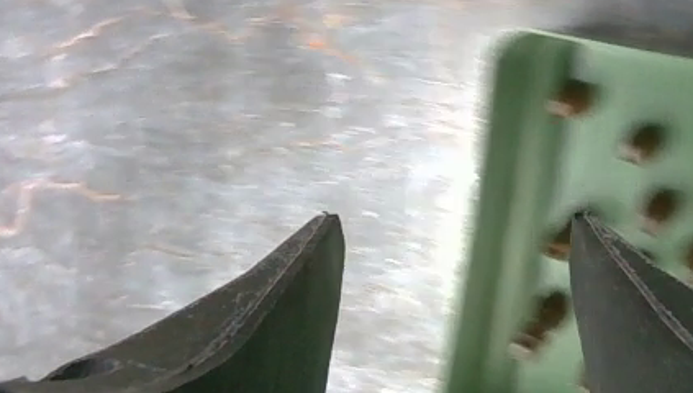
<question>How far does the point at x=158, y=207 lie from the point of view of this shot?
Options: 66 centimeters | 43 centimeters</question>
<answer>43 centimeters</answer>
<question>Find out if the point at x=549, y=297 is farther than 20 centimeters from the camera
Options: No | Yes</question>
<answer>Yes</answer>
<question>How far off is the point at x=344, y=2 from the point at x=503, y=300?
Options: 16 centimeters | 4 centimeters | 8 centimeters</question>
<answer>16 centimeters</answer>
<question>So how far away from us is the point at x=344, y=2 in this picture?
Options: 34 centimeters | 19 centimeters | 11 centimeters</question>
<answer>34 centimeters</answer>
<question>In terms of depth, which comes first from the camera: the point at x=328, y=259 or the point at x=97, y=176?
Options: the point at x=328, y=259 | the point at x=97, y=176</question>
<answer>the point at x=328, y=259</answer>
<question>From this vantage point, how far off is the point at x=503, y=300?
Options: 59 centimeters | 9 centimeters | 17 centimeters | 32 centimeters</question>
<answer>32 centimeters</answer>
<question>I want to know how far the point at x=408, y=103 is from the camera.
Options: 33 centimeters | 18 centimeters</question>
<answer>33 centimeters</answer>
